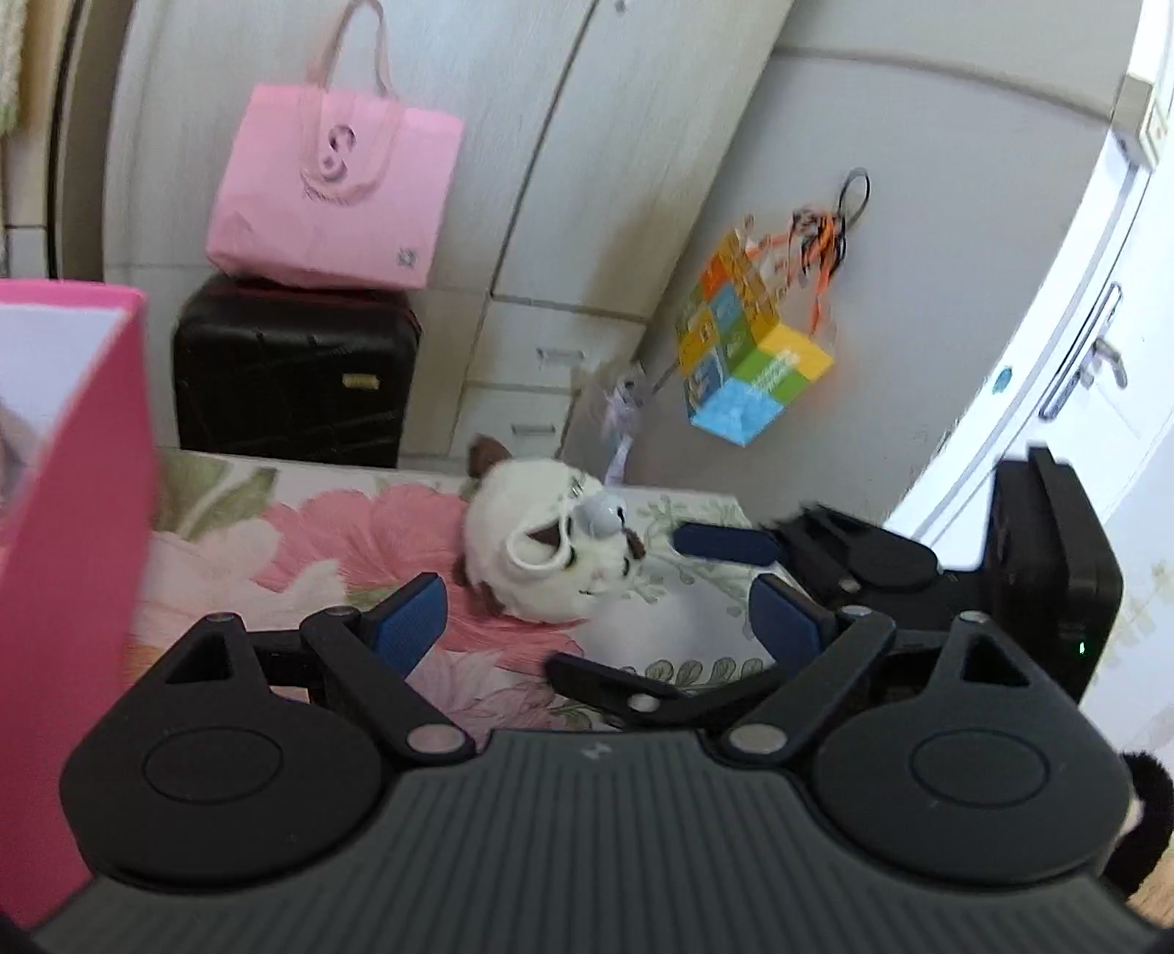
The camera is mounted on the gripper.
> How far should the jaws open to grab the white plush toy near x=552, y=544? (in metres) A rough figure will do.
0.08 metres
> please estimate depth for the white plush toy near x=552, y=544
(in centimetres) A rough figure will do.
22 centimetres
